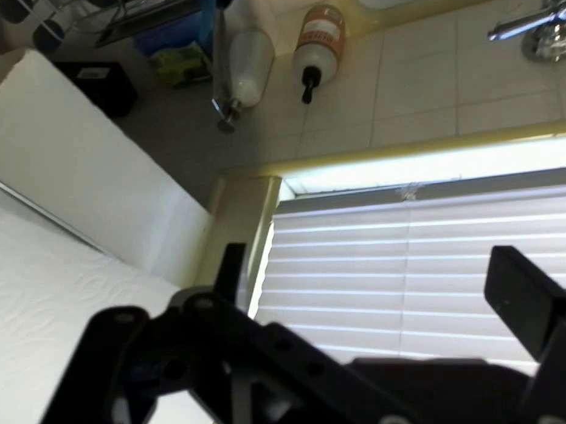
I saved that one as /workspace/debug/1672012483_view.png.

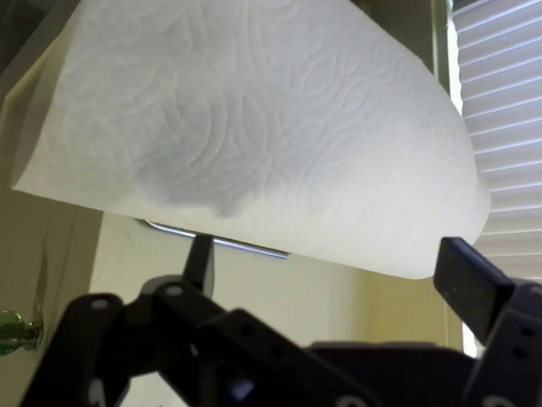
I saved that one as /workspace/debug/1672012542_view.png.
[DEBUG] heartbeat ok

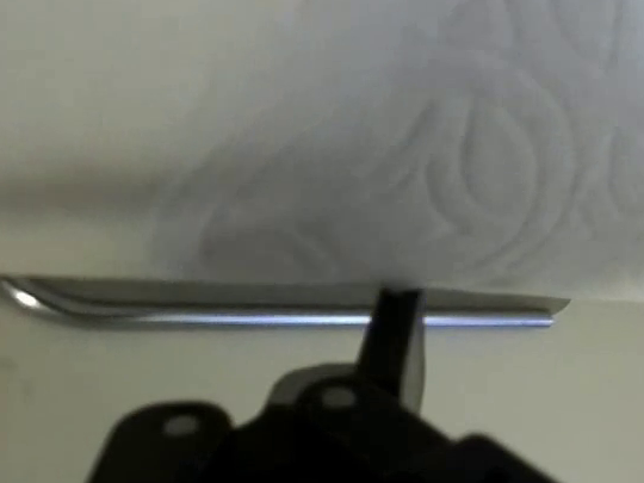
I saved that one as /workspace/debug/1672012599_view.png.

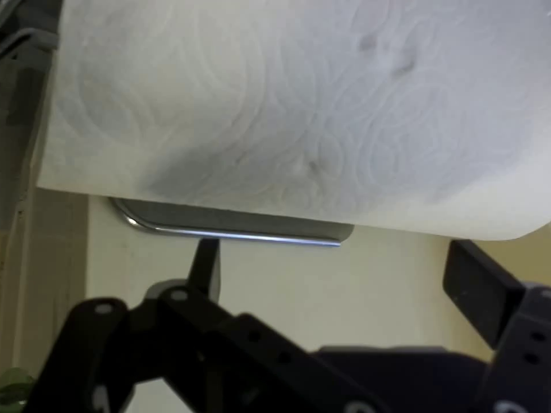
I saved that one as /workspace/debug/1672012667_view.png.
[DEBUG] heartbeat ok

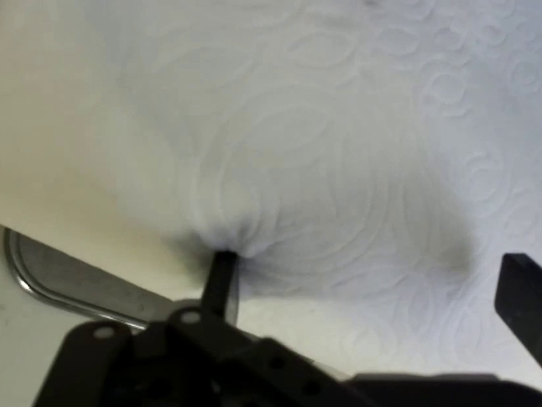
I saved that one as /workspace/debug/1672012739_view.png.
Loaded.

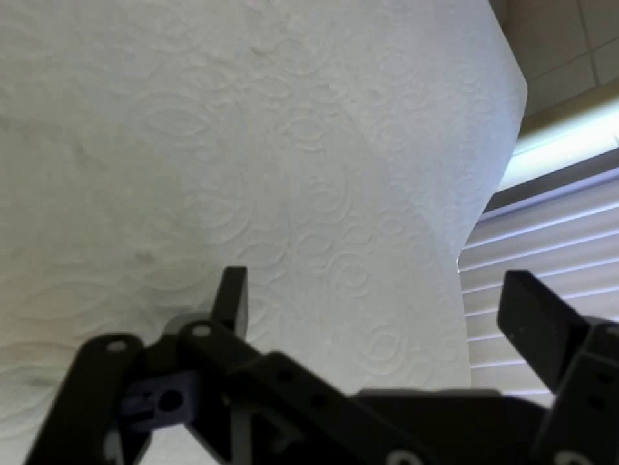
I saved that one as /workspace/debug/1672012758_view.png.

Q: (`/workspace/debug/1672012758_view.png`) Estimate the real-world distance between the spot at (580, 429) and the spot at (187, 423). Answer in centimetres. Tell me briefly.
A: Looks like 8.4 centimetres.
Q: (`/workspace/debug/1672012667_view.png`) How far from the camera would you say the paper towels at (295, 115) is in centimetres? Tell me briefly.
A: Maybe 16.9 centimetres.
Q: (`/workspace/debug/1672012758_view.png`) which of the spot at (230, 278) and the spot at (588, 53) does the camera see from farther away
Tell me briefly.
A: The spot at (588, 53) is further away.
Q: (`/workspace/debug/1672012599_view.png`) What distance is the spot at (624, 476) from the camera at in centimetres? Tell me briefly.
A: It's 26.4 centimetres away.
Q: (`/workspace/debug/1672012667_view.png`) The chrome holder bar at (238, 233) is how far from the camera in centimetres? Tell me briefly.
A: It's about 25.2 centimetres away.
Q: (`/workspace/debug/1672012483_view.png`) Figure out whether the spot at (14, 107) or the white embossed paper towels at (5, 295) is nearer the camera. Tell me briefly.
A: The white embossed paper towels at (5, 295) is closer to the camera.
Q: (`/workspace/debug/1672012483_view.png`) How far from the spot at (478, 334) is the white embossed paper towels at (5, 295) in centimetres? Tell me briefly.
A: Just about 38.8 centimetres.
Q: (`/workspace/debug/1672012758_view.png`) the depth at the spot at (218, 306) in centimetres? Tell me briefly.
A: Around 12.9 centimetres.
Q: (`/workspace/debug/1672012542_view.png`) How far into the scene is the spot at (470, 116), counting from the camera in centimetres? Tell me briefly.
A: Around 45.3 centimetres.
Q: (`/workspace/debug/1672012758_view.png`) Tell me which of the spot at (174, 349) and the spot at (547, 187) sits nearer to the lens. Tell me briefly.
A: The spot at (174, 349) is the nearer one.
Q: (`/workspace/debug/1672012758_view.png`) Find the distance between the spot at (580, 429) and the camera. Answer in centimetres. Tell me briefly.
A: 7.8 centimetres from the camera.
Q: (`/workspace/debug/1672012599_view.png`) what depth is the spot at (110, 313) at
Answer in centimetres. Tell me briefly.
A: Close to 19.6 centimetres.
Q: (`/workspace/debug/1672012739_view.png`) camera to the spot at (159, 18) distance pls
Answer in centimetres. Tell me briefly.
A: It's 13.4 centimetres away.
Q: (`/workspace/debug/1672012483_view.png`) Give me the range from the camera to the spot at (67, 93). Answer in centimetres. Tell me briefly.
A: Roughly 44.9 centimetres.
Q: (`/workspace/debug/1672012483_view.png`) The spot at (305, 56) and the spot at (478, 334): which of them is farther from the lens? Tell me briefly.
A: The farther one is the spot at (305, 56).
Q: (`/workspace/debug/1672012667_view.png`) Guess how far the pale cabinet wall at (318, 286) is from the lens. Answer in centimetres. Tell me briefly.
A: Looks like 28.1 centimetres.
